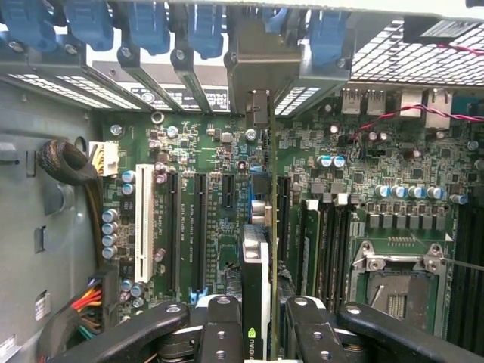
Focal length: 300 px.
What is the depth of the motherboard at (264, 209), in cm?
23.2
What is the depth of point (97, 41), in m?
0.103
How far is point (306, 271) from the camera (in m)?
0.214
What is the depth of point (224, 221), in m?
0.227
